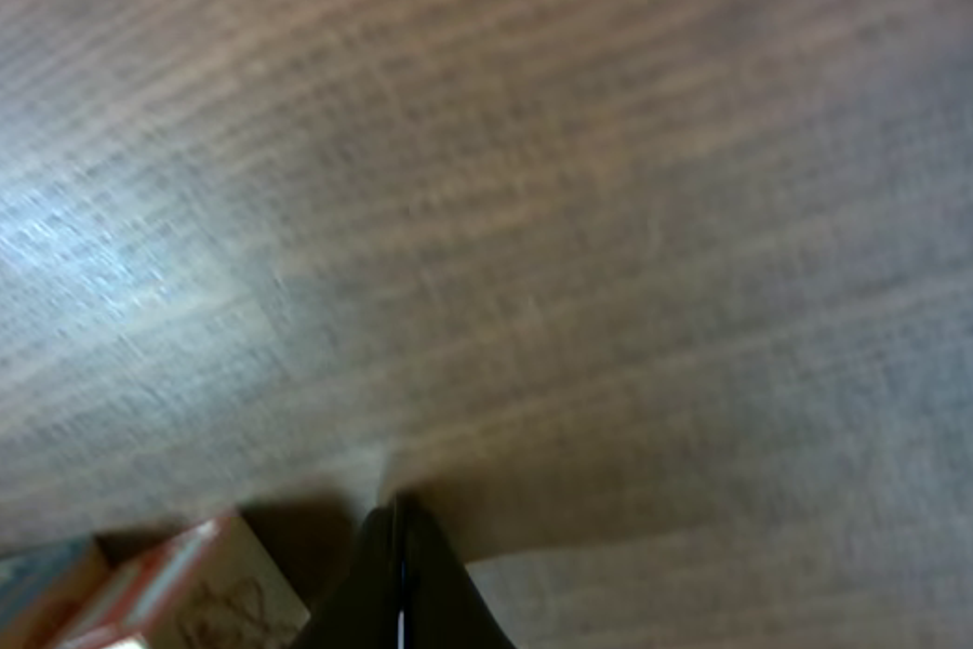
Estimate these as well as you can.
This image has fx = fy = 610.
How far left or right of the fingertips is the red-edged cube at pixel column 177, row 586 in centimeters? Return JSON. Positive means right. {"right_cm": -3.2}
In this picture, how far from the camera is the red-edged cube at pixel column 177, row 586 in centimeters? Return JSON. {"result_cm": 8.5}
